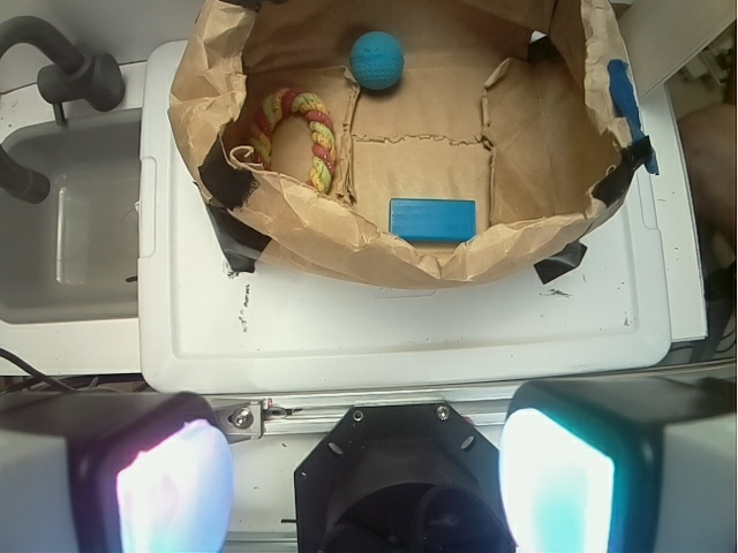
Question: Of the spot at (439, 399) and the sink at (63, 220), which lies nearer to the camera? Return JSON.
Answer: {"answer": "spot at (439, 399)"}

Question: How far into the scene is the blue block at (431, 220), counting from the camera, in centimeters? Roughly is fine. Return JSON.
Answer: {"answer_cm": 28}

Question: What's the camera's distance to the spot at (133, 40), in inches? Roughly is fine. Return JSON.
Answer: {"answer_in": 12}

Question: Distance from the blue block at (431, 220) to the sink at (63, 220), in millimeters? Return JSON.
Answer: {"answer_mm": 337}

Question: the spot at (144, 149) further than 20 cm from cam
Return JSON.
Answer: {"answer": true}

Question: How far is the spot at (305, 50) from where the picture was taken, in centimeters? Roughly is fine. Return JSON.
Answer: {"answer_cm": 30}

